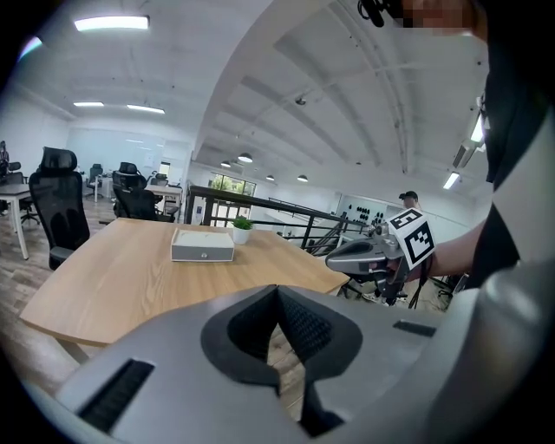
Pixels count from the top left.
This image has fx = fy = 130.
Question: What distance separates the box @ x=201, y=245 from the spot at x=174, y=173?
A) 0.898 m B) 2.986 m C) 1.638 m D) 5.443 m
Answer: D

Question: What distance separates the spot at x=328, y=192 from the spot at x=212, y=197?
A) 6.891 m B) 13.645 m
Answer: A

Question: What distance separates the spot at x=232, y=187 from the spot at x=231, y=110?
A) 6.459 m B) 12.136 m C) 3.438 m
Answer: C

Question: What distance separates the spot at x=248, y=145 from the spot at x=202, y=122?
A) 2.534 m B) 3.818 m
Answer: B

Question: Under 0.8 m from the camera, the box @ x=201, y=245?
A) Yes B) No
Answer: A

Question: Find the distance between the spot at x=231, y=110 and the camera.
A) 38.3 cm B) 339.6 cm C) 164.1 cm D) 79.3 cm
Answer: B

